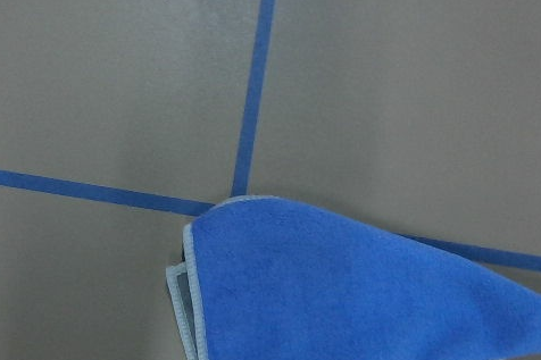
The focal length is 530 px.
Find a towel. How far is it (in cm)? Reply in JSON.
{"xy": [300, 298], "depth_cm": 33.6}
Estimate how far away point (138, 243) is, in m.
0.344
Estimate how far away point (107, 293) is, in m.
0.339
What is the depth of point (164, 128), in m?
0.352
